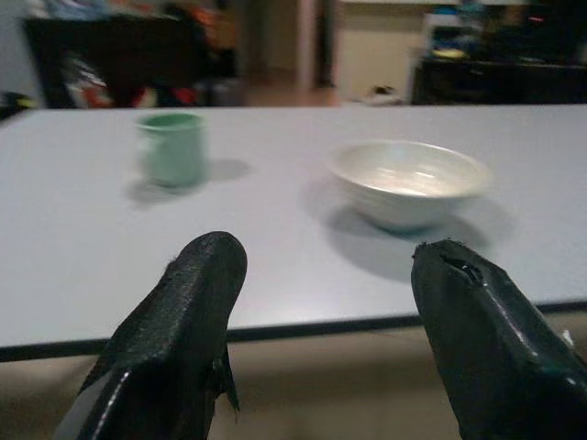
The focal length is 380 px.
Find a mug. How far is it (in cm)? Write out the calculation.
Location: (171, 155)
Opposite edges: (140, 152), (204, 147)
Size in the image = sqrt((204 - 140)^2 + (152 - 147)^2) = 64 px
Actual size: about 7.4 cm
Distance = focal length * actual size / size in the image = 380 * 7.4 / 64 = 43.9 cm
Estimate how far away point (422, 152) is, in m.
0.43
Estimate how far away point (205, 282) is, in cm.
7.4
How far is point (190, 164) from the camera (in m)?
0.46
